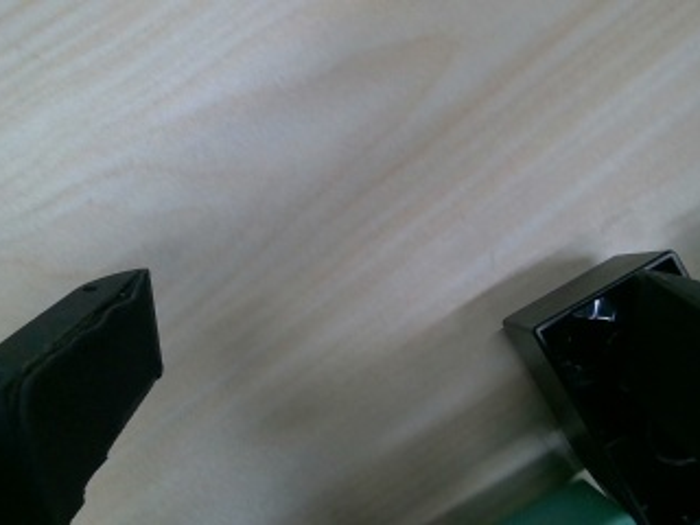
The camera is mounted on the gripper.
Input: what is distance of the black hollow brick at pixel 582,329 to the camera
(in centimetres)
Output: 8.5 cm.
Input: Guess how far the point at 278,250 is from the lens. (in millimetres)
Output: 116 mm.
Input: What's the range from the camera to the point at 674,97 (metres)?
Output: 0.117 m.
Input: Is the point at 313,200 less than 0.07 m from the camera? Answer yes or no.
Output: No.
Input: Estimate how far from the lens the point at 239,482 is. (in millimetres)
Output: 114 mm.
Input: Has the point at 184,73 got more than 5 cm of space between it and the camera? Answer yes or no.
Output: Yes.
